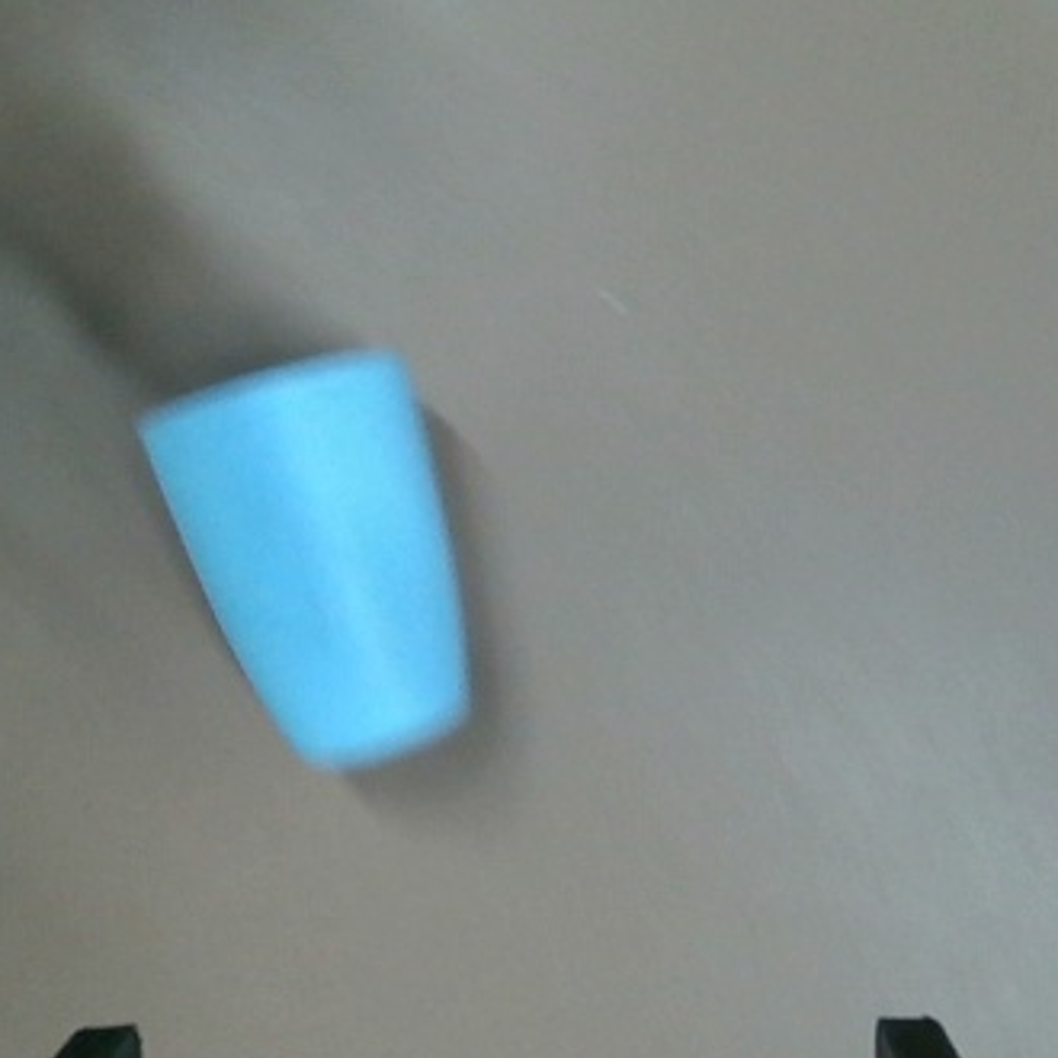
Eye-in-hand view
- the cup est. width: 7.0cm
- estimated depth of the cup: 33.6cm
